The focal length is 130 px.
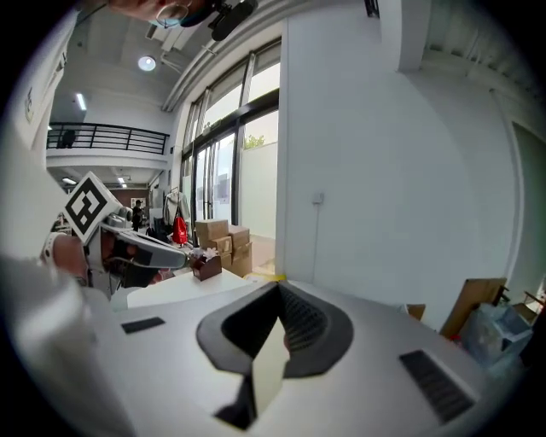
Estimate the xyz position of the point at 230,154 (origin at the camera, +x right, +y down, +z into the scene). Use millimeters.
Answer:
(-782, -1056, 1991)

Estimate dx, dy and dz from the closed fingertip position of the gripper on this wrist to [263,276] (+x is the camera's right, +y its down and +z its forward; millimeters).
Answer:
(-109, 456, 915)

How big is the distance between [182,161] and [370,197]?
4572 millimetres

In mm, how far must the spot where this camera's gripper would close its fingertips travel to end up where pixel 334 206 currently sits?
898

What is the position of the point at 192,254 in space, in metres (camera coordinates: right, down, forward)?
(-0.807, 0.366, 1.076)

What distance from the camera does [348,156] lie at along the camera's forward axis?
0.803 metres

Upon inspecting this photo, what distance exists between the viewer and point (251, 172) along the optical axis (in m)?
1.776

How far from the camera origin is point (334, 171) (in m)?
0.867

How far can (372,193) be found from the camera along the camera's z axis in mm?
739

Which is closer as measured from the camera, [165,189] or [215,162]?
[215,162]

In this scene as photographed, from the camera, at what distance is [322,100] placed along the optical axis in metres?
0.842

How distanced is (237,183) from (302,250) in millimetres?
1398

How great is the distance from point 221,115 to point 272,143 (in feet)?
5.665

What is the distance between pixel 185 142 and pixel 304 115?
4.098m

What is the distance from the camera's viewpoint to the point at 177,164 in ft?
10.377

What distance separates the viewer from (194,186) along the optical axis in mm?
2693

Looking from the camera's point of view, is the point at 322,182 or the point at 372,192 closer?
the point at 372,192

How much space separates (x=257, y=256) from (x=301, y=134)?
5.341ft

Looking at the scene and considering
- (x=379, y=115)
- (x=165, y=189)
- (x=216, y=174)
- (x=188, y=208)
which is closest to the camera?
(x=379, y=115)

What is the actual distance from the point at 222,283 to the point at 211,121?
3103 millimetres

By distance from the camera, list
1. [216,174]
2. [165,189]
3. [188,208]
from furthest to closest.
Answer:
1. [165,189]
2. [188,208]
3. [216,174]

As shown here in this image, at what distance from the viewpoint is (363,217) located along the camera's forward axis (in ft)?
2.558

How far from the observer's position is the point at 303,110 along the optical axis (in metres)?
0.945

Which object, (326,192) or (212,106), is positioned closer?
(326,192)

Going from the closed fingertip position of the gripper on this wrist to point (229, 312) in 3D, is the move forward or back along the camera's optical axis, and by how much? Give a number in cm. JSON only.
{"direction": "back", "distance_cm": 4.5}

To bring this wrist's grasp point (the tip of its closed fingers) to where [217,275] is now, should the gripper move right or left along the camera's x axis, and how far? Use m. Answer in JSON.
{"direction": "left", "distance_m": 0.352}

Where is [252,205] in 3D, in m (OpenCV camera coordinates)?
(-0.352, -0.158, 1.801)
